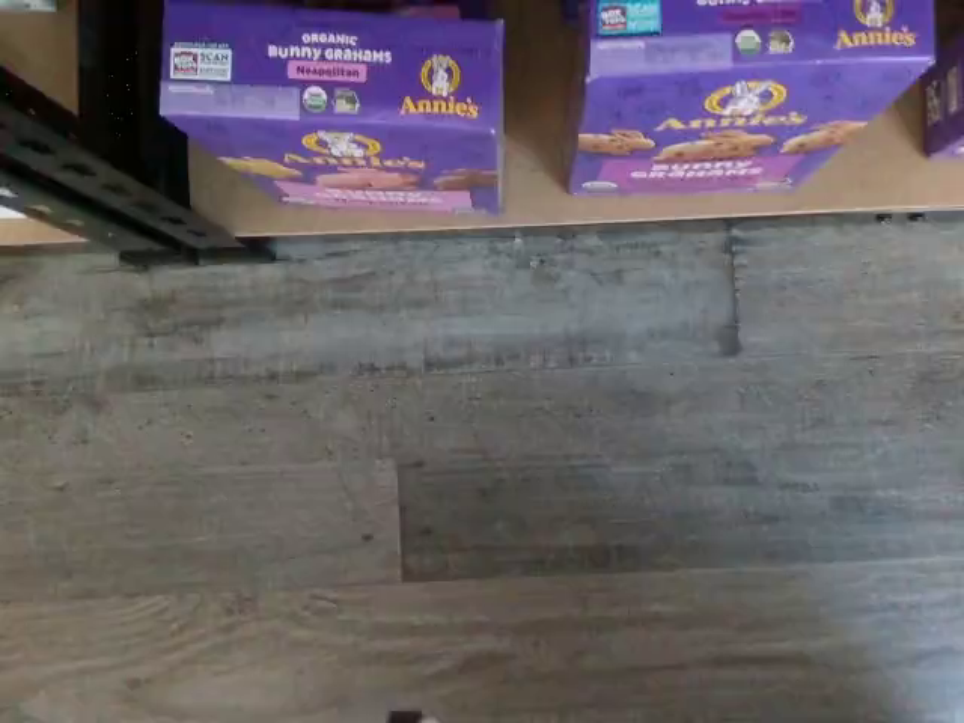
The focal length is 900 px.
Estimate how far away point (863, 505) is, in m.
0.62
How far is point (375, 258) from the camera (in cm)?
64.0
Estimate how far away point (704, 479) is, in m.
0.62
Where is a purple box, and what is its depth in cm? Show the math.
Pixel: (339, 109)
Edges: (162, 98), (502, 117)
Span in pixels = √((502 - 162)² + (117 - 98)²) = 341 px
Real span ≈ 13.7 cm
Distance = focal length · real span / span in pixels = 900 · 13.7 / 341 = 36.2 cm
